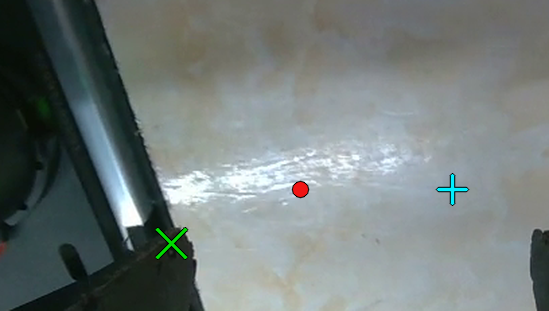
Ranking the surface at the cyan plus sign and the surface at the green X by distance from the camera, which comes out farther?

surface at the cyan plus sign

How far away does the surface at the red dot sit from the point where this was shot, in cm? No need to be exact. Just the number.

20

